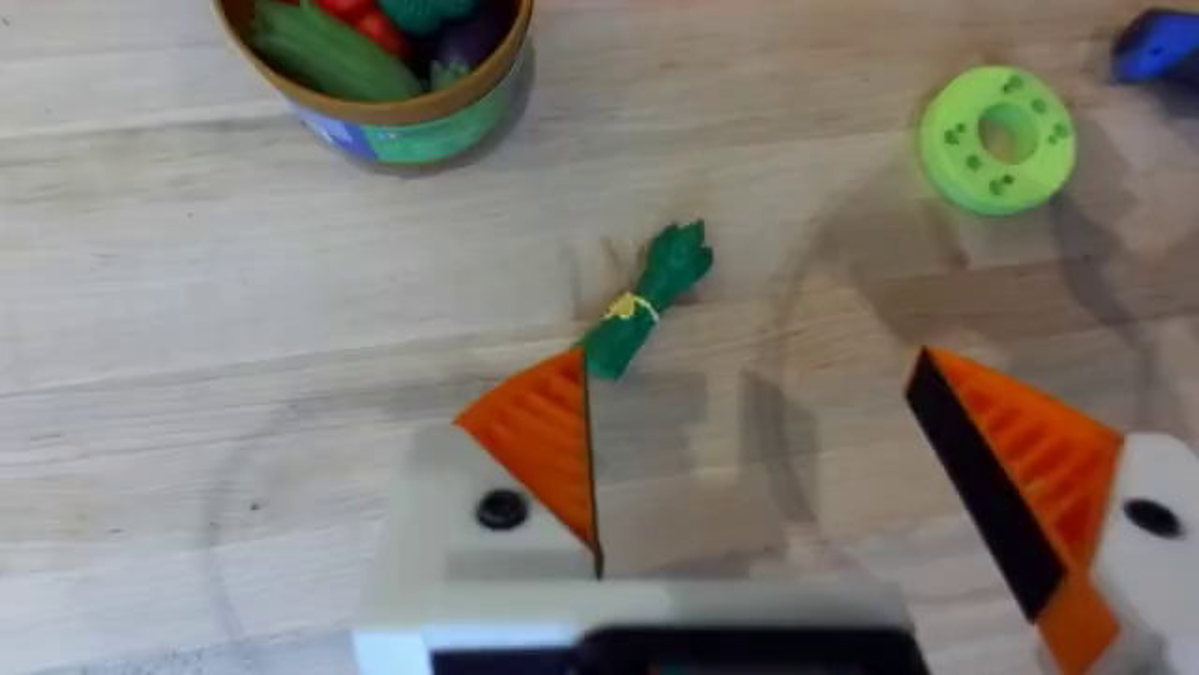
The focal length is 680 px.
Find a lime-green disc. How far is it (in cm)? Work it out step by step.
Location: (997, 128)
Edges: (945, 89), (1052, 196)
Size in pixels = √((1052 - 945)² + (196 - 89)²) = 151 px
Real size ≈ 8.8 cm
Depth = focal length × real size / size in pixels = 680 × 8.8 / 151 = 39.6 cm
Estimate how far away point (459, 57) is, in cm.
32.6
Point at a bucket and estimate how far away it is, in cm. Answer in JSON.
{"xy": [414, 132], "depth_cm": 31.5}
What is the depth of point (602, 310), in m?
0.38
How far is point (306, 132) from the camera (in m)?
0.38
